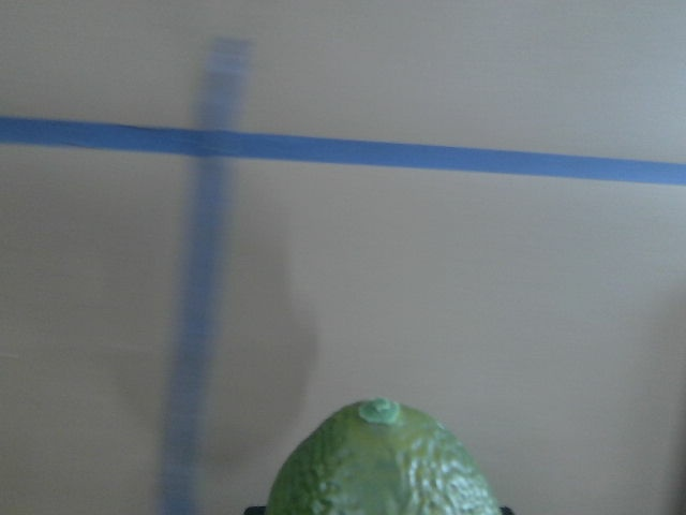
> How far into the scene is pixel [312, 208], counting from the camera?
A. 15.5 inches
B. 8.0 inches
B
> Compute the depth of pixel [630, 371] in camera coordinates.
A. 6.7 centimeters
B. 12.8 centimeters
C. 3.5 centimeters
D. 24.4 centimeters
D
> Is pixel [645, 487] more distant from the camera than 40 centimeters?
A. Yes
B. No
B
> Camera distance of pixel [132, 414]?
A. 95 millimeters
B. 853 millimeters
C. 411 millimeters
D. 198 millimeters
D
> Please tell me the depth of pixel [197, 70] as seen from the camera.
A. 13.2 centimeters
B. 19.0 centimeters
B
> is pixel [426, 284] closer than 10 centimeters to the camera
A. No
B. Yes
A
